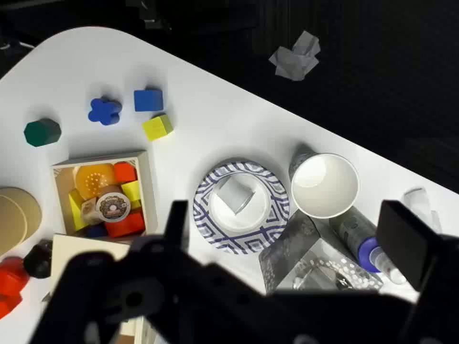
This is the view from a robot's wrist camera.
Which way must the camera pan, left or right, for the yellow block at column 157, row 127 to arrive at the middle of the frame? Left
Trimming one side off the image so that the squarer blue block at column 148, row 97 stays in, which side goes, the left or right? Right
